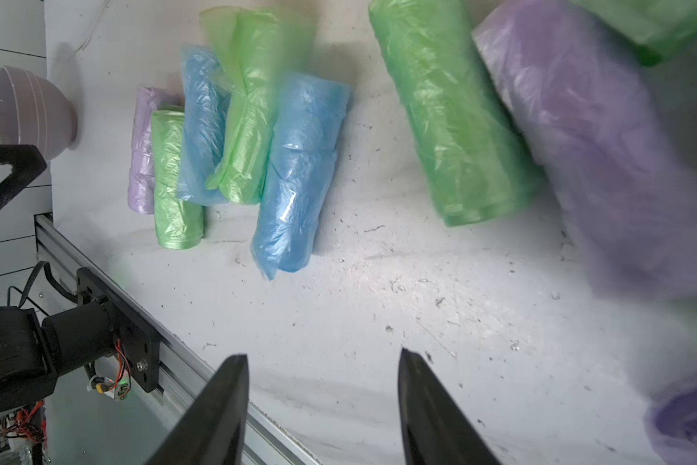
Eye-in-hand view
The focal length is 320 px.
> Tool tip moves 10 centimeters along its heading. Still short of the looser green roll at (483, 174) afterwards?
Nope
> Is the looser green roll at (483, 174) located at the right of the gripper, in this picture?
Yep
> How far in front of the tool tip does the purple roll at (652, 220) sit along the tool axis, ignoring sideways offset, in centimetres? No need to be exact.
2 centimeters
> In the approach direction, what's the distance between the fingertips and the blue roll at (315, 99), in centimetres? No need to be exact.
10 centimeters
> Gripper aimed at the blue roll at (315, 99), within 2.2 centimeters?
Nope
> Which way, up or down in its own camera frame, should the end effector shift to point directly at the purple roll at (652, 220)?
Up
> Vertically, in the gripper's view, how far is the looser green roll at (483, 174) from the jaws' center line, in centimetres? No need to be exact.
Up: 4 centimeters
